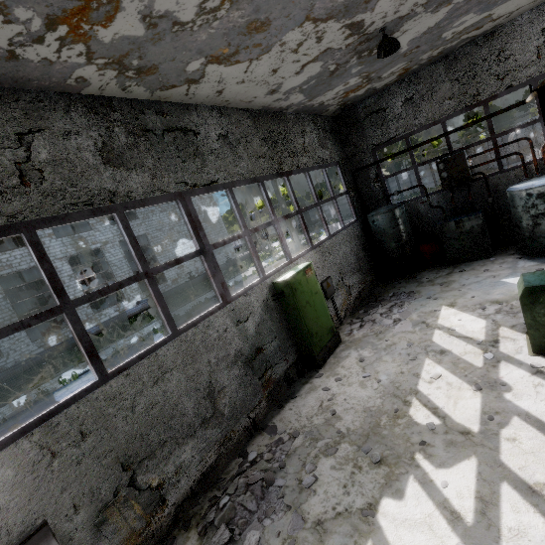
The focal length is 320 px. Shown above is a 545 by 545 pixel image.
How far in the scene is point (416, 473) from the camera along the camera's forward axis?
14.3ft

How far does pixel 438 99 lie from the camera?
1073cm

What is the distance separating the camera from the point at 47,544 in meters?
3.94

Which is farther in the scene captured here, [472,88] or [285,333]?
[472,88]

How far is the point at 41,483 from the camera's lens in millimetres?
4040

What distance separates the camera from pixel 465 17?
25.1ft

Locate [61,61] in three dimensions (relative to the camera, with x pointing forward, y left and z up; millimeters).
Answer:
(4362, 2819, 2834)

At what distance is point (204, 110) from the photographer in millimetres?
7299

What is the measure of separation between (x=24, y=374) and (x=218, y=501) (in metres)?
23.4

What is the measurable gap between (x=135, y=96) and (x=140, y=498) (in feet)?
21.9

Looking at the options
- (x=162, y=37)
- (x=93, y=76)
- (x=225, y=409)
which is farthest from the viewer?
(x=225, y=409)

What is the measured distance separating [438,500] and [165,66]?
7473 millimetres

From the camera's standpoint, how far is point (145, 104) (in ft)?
20.1

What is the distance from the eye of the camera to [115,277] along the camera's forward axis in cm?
2885

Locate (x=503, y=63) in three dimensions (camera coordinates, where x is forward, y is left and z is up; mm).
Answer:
(9458, -7224, 6533)

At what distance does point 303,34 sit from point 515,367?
718cm

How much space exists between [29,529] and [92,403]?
1399 millimetres

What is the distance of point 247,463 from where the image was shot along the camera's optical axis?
19.2 feet

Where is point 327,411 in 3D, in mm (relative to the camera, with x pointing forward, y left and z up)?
(6380, -1112, -2791)

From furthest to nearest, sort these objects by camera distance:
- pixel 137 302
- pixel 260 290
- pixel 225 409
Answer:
pixel 137 302 → pixel 260 290 → pixel 225 409

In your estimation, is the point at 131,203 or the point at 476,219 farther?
the point at 476,219

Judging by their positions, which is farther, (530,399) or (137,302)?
(137,302)

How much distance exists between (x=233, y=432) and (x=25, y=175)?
547 cm
